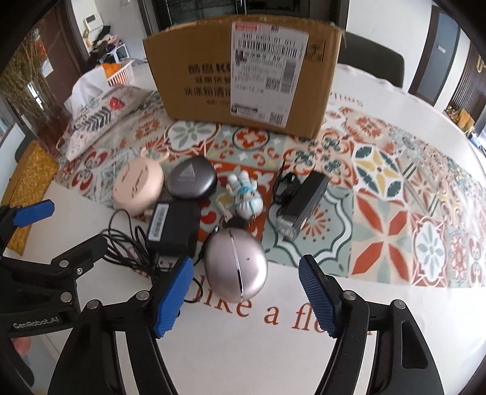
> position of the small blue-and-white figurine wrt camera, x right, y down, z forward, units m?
(0.003, -0.006, 0.166)
